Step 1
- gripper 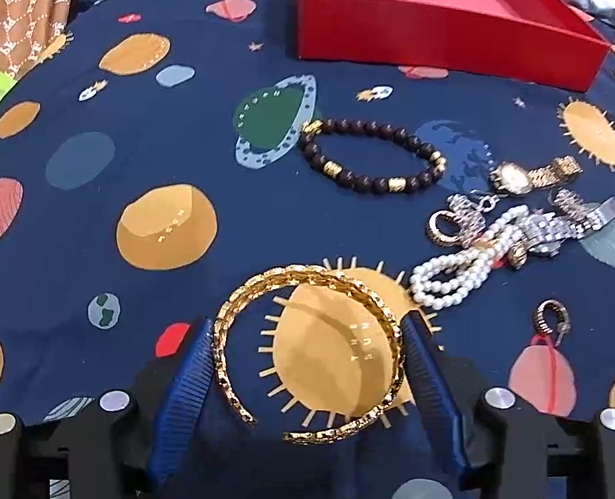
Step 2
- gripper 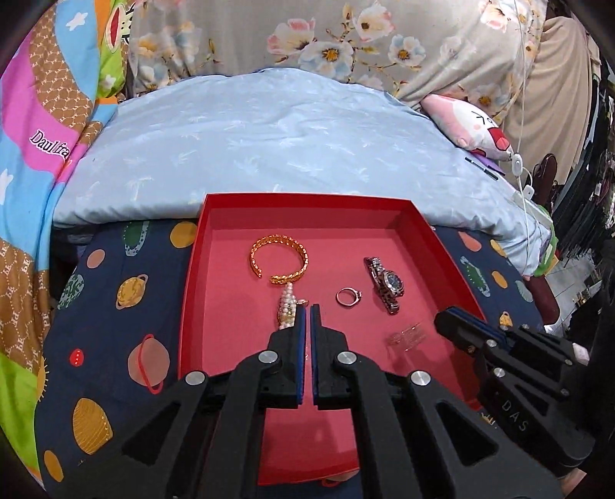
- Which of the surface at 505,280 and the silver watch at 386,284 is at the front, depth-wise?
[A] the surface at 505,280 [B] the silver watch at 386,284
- B
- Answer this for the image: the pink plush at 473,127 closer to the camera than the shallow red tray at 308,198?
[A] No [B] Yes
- A
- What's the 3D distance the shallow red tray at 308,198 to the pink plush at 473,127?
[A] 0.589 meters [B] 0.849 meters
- B
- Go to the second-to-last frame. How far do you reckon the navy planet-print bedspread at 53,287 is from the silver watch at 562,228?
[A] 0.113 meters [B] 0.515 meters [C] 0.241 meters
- C
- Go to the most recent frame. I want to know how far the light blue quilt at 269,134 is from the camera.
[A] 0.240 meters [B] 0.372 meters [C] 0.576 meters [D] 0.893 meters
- B
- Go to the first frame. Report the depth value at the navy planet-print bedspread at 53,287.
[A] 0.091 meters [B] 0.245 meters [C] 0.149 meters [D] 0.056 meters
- C
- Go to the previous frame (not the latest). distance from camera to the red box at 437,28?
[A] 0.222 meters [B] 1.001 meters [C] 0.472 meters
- A
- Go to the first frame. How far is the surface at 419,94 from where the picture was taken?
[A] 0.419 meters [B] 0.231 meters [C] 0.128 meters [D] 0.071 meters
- B
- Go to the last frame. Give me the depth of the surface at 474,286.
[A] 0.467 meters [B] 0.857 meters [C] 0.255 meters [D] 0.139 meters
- C
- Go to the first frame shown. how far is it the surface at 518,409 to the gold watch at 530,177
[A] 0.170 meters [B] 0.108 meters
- A
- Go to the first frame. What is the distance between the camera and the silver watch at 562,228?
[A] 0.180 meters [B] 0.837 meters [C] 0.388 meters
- A
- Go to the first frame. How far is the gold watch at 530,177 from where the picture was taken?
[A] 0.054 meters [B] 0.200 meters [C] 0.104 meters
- B
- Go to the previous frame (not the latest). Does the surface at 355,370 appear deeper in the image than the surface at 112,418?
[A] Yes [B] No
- A
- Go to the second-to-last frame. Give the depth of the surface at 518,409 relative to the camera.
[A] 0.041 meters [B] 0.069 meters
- B
